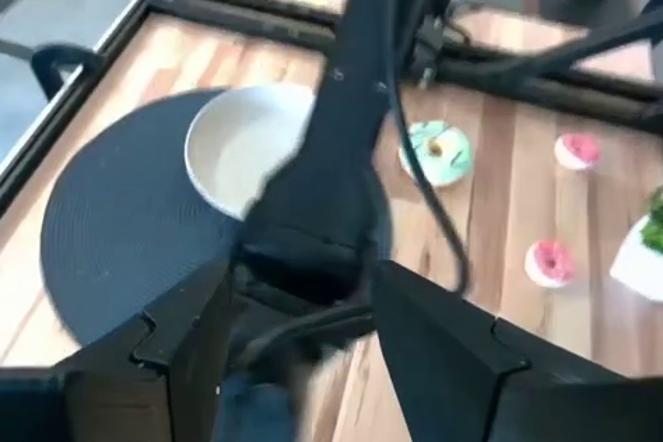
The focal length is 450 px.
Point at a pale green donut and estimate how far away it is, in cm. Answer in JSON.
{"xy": [445, 165], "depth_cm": 52.5}
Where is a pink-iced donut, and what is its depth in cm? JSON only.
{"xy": [549, 259], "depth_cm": 48.0}
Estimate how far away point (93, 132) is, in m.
0.573
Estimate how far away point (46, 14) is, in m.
1.980
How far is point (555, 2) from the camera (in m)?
2.171
